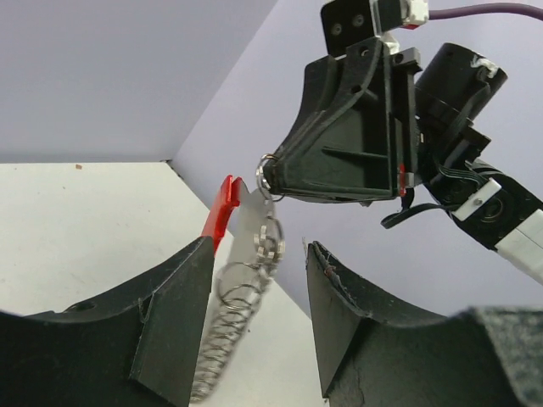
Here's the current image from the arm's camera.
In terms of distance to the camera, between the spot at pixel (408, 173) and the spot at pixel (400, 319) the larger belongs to the spot at pixel (408, 173).
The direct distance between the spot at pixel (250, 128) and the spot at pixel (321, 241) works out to 32.8 cm.
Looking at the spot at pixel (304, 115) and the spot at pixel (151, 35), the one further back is the spot at pixel (151, 35).
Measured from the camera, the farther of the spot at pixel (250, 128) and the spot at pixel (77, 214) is the spot at pixel (250, 128).
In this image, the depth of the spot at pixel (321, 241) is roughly 80.1 cm.
